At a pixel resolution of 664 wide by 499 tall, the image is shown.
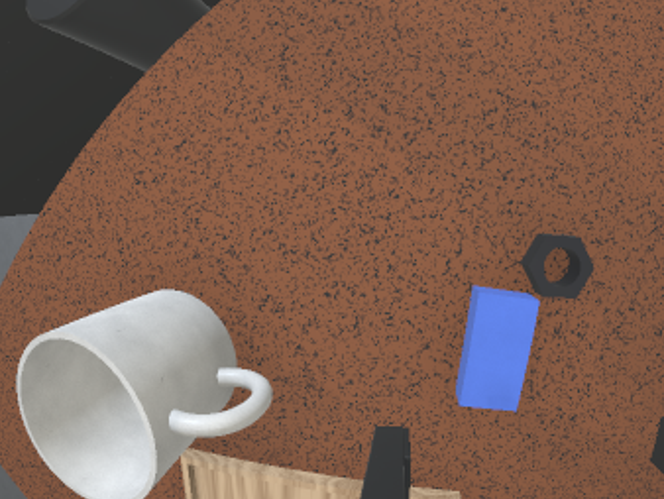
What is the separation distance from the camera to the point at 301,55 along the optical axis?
0.741 ft

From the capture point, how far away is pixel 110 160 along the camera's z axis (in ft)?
0.824

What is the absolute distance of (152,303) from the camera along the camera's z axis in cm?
21.5

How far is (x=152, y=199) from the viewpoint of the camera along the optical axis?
247 millimetres

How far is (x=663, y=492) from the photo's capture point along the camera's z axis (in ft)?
0.662

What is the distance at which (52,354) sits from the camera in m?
0.185

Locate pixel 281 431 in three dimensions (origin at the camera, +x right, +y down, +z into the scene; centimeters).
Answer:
(-3.3, 10.9, 24.5)

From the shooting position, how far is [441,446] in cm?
22.8

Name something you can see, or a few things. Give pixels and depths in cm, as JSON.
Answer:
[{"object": "mug", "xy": [162, 378], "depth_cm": 17.1}, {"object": "nut", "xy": [574, 270], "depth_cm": 19.9}, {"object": "block", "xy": [496, 348], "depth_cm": 19.9}]

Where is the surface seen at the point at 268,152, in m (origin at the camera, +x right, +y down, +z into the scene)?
(-0.036, -0.054, 0.233)

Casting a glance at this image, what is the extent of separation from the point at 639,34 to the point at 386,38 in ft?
0.497

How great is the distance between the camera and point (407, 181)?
22.1 cm

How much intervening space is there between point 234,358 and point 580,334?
20.2 centimetres

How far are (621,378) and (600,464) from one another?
0.205 feet
